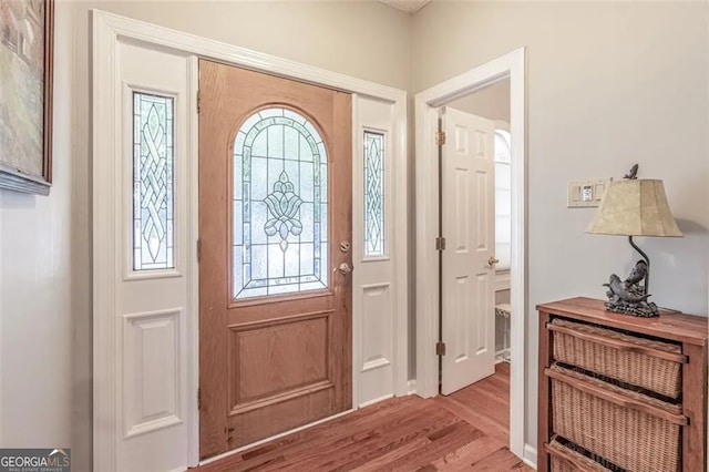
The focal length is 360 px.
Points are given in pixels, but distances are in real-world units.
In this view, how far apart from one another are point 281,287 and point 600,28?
2005mm

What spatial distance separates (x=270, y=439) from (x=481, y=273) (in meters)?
1.85

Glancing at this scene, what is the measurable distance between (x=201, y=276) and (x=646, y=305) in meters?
1.93

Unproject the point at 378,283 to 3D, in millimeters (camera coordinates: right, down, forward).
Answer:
(162, 321, 2439)

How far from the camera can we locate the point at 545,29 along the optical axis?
1787mm

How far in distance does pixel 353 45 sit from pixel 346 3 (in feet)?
0.84

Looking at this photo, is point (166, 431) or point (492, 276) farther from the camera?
point (492, 276)

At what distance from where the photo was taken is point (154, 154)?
174 cm

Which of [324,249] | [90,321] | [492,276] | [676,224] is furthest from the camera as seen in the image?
[492,276]

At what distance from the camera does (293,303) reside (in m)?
2.11

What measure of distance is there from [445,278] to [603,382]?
1.27 m

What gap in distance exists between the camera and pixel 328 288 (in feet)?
7.36

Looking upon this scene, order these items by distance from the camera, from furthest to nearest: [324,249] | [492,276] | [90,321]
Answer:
[492,276] → [324,249] → [90,321]

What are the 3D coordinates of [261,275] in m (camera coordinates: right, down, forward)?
(-0.52, 0.22, 2.02)

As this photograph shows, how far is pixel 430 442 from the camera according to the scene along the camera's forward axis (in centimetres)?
203

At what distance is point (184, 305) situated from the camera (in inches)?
70.8

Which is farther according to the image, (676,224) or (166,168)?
(166,168)

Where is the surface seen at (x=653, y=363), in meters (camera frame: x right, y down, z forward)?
(1.00, 0.43, 1.20)

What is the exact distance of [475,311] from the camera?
2.75m

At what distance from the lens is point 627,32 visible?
1.50m

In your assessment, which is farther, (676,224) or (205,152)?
(205,152)

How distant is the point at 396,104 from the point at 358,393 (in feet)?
6.50

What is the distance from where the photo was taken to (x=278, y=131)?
2.05 m
